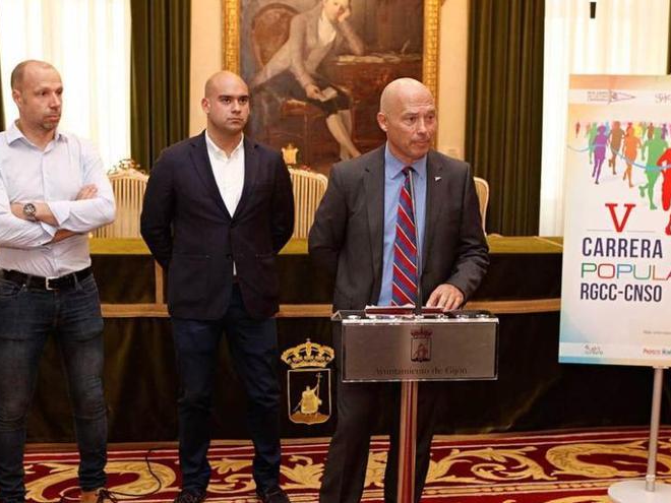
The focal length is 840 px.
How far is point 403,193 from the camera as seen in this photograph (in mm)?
2674

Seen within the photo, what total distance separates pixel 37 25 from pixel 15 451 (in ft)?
14.6

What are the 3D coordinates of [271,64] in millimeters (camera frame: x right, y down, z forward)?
(-503, -1484, 6686)

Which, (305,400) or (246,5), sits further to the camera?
(246,5)

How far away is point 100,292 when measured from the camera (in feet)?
12.4

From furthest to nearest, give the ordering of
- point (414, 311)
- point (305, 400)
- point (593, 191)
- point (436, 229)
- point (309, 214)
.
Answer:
point (309, 214), point (305, 400), point (593, 191), point (436, 229), point (414, 311)

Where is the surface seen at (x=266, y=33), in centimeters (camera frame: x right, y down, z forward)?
(-54, -173, 666)

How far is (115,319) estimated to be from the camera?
3807mm

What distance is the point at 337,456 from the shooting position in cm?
279

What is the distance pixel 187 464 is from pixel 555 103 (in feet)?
16.3

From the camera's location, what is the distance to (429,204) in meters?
2.69

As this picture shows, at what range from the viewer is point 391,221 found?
106 inches

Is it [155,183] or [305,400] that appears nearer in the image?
[155,183]

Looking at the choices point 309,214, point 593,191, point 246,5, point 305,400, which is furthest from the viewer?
point 246,5

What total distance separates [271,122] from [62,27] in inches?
68.6

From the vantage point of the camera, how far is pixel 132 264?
3.79 m

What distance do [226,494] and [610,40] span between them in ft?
17.3

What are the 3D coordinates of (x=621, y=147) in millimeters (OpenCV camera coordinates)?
(1112, -403, 3235)

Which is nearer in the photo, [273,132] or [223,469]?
[223,469]

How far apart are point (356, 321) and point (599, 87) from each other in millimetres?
1801

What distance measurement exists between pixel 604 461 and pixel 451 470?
71cm

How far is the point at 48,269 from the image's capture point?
287 centimetres

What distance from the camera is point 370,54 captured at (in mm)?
6752
